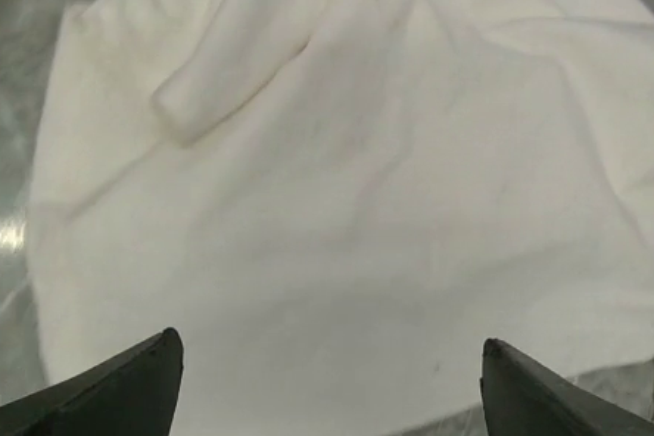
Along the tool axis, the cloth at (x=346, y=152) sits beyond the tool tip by 201 mm.
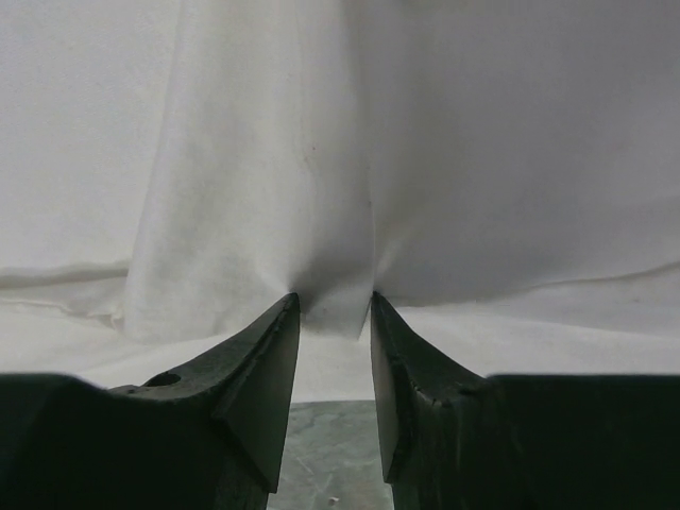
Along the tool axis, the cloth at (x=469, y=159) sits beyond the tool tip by 10 mm.
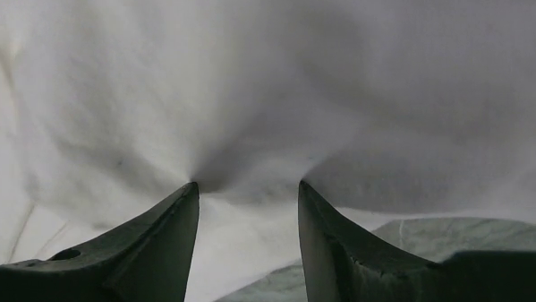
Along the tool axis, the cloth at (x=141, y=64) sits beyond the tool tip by 23 mm.
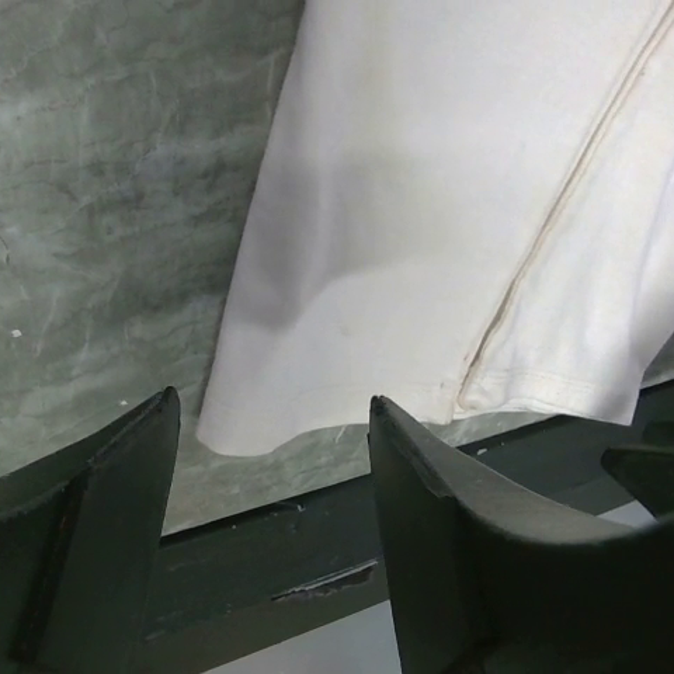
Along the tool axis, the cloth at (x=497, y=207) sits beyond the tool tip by 88 mm.
